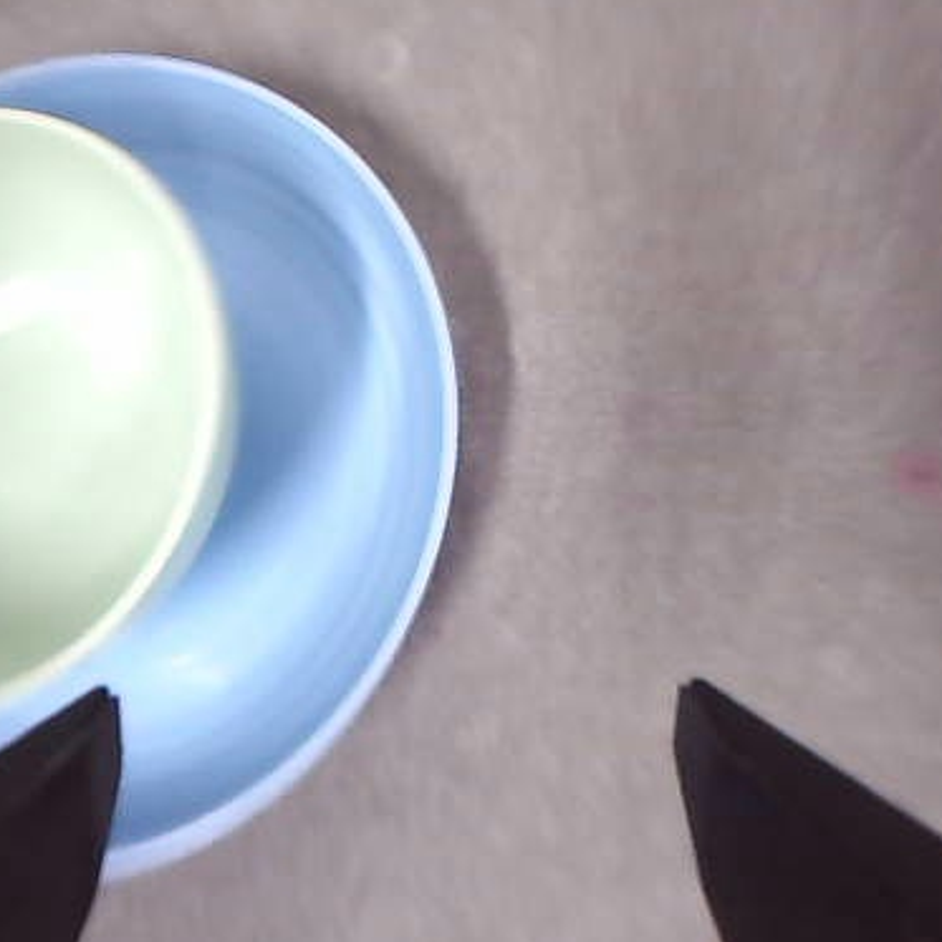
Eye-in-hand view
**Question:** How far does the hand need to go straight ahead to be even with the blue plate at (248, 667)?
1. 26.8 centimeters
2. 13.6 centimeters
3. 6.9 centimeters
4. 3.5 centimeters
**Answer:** 2.

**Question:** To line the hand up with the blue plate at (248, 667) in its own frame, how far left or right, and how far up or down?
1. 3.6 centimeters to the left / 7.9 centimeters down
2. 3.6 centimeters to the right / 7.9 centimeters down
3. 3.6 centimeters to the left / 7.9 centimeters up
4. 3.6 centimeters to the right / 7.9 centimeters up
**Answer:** 1.

